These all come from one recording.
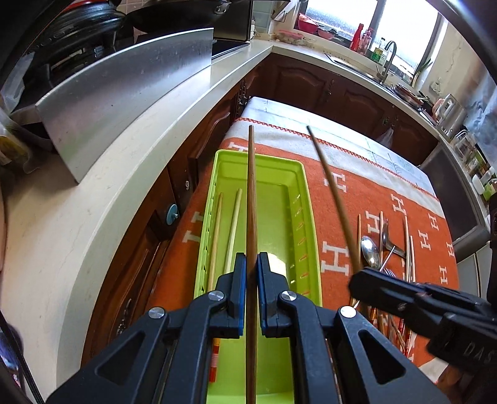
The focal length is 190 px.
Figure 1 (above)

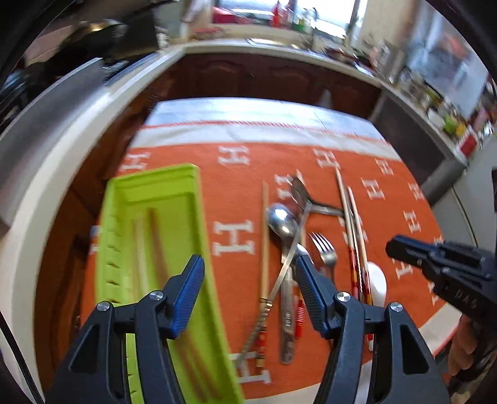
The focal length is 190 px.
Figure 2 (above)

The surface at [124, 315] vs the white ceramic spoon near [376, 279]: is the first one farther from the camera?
No.
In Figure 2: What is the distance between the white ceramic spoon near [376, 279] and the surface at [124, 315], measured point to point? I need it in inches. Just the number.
10.2
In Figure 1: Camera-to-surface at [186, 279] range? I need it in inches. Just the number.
7.5
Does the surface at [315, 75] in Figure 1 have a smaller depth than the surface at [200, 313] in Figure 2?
No.
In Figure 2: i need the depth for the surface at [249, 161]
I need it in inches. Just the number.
12.0
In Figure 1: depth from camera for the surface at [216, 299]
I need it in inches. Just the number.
3.1
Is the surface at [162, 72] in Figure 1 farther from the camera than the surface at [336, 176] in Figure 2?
No.
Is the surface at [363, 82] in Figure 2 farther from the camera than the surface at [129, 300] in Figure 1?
Yes.
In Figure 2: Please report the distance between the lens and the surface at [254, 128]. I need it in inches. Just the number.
14.3
